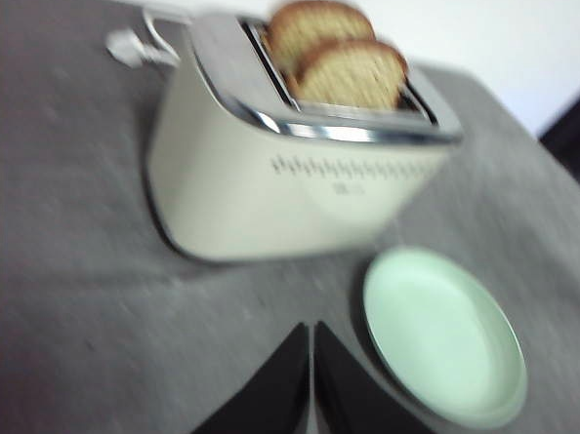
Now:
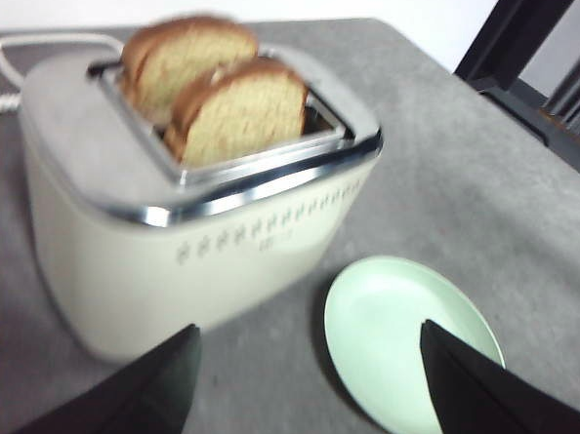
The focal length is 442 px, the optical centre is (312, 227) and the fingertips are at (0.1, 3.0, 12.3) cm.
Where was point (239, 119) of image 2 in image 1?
[347, 79]
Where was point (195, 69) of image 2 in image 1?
[322, 39]
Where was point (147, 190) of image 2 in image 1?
[268, 103]
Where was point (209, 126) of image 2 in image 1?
[322, 76]
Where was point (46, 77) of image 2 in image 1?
[213, 19]
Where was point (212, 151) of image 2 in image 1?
[318, 98]
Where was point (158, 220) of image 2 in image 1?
[271, 125]
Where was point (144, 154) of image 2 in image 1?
[270, 80]
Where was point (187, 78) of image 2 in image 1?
[314, 43]
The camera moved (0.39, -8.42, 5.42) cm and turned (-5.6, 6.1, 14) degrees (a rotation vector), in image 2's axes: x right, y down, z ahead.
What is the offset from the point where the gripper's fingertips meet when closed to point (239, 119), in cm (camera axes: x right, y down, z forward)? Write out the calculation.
Same point in image 1: (347, 79)
Lens distortion: small
With the camera's turn undone = (347, 79) rotated by (5.6, -6.1, -14) degrees = (257, 31)
Disparity in y = 31 − 119 = -88 px
Pixels from centre = 31 − 227 = -196 px
Depth = (focal length × move down − pixels from centre × move ahead) ÷ disparity = (442 × (-8.42) − (-196) × 5.42) ÷ (-88) = (-3721.64 − (-1062.32)) ÷ (-88) = -2659.32 ÷ (-88) = 30.2 cm
Right of the camera = (x − centre x) × depth ÷ focal length = (239 − 312) × 30.2 ÷ 442 = -5.0 cm
Down from the camera = (y − centre y) × depth ÷ focal length = (119 − 227) × 30.2 ÷ 442 = -7.4 cm
Offset = (right, down, depth) − fingertips = (-5.0, -7.4, 30.2) − (0.1, 3.0, 12.3) = (-5.1, -10.4, 17.9) cm
If I closed now, would that point be between the fingertips? no
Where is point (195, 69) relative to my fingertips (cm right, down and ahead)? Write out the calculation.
Same point in image 1: (322, 39)
Lens distortion: small
With the camera's turn undone = (322, 39) rotated by (5.6, -6.1, -14) degrees = (221, -7)
Disparity in y = -7 − 69 = -76 px
Pixels from centre = -7 − 227 = -234 px
Depth = (focal length × move down − pixels from centre × move ahead) ÷ disparity = (442 × (-8.42) − (-234) × 5.42) ÷ (-76) = (-3721.64 − (-1268.28)) ÷ (-76) = -2453.36 ÷ (-76) = 32.3 cm
Right of the camera = (x − centre x) × depth ÷ focal length = (195 − 312) × 32.3 ÷ 442 = -8.5 cm
Down from the camera = (y − centre y) × depth ÷ focal length = (69 − 227) × 32.3 ÷ 442 = -11.5 cm
Offset = (right, down, depth) − fingertips = (-8.5, -11.5, 32.3) − (0.1, 3.0, 12.3) = (-8.6, -14.5, 20.0) cm
If I closed now, would that point be between the fingertips? no
